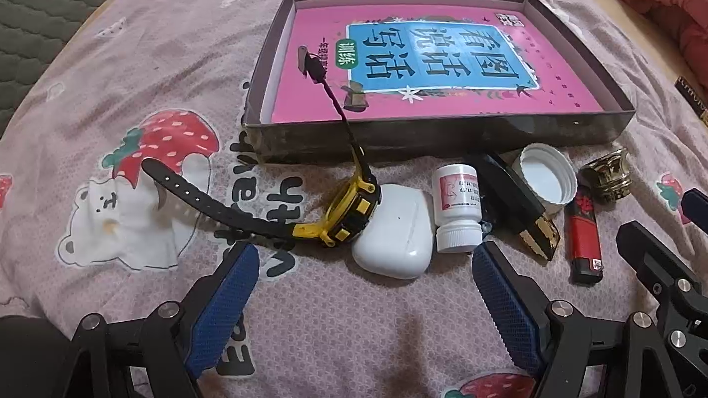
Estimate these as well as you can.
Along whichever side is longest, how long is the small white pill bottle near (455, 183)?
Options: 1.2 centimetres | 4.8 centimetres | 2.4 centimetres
4.8 centimetres
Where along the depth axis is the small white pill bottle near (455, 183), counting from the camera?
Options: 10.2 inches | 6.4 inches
6.4 inches
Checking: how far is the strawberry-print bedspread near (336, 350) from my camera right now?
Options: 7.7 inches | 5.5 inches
5.5 inches
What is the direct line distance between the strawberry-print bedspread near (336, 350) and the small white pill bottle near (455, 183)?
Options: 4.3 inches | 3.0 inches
4.3 inches
